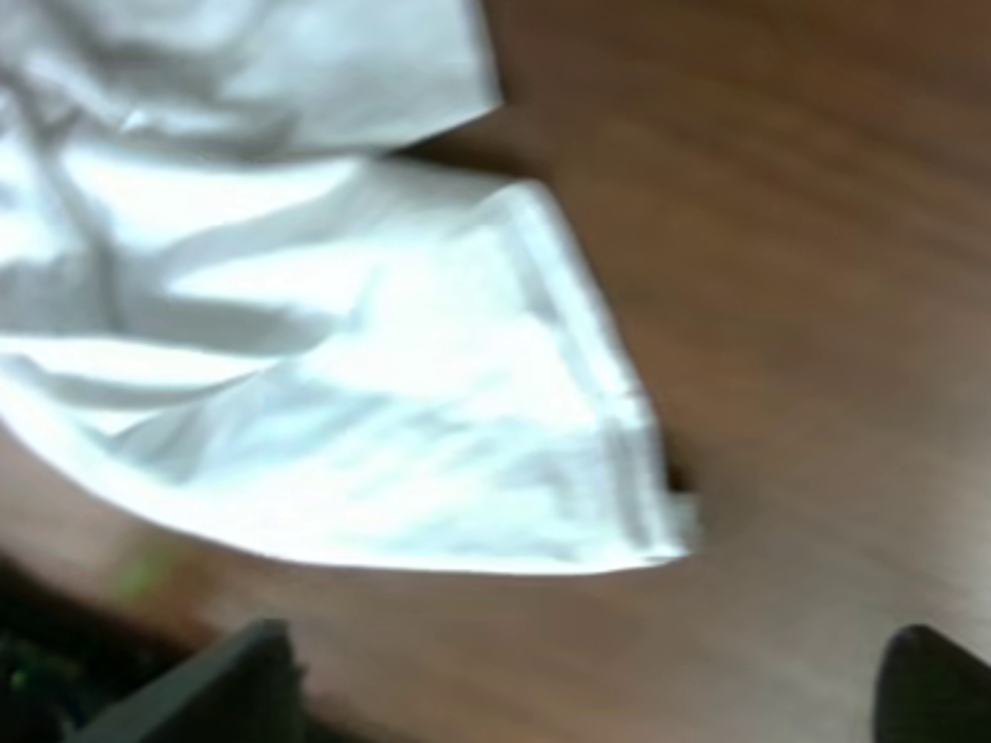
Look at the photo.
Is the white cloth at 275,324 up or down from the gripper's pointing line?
down
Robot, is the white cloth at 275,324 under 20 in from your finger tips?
yes
